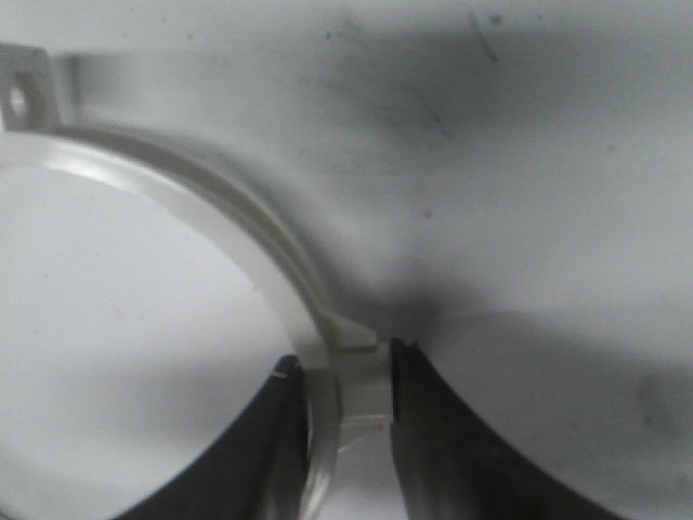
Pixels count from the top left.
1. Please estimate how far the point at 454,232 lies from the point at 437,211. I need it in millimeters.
6
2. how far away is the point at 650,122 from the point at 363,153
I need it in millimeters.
63
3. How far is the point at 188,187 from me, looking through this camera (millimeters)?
102
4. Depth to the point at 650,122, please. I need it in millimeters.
118
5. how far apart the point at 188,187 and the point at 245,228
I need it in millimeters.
13
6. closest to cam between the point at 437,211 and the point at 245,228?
point at 245,228
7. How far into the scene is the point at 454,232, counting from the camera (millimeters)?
125
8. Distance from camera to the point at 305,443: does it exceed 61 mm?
Yes
